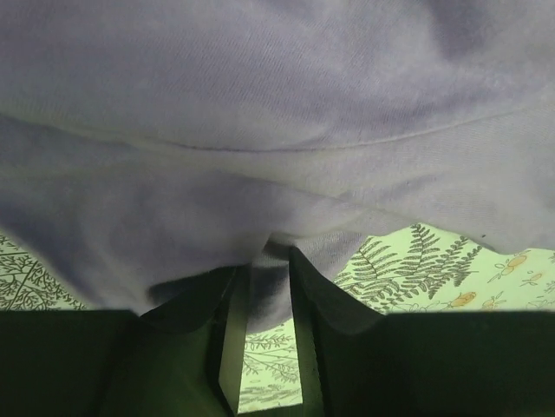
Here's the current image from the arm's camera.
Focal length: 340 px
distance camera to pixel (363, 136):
4.3 inches
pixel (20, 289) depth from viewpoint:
5.4 inches
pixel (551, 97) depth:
4.6 inches
